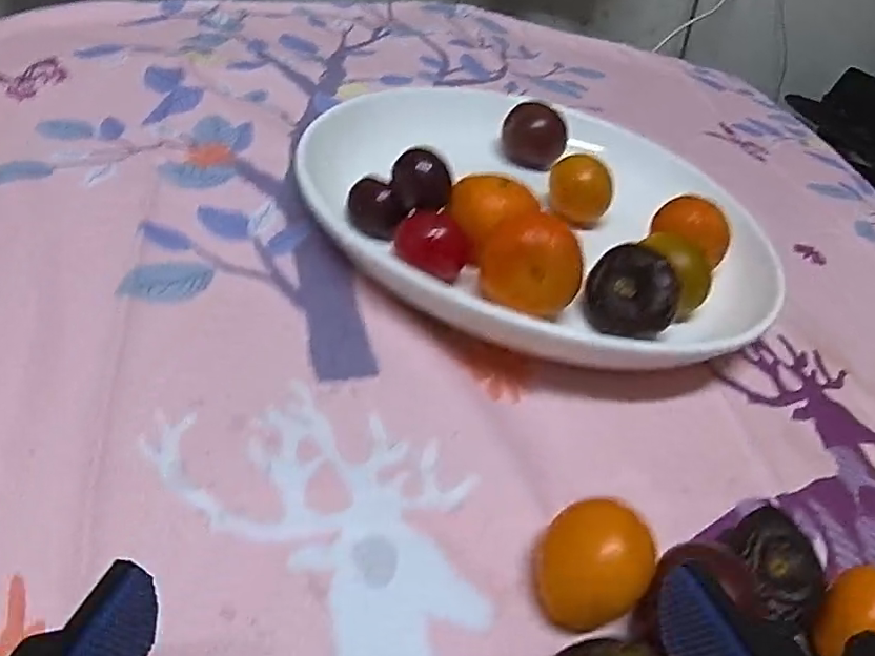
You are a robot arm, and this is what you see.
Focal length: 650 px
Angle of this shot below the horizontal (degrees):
41
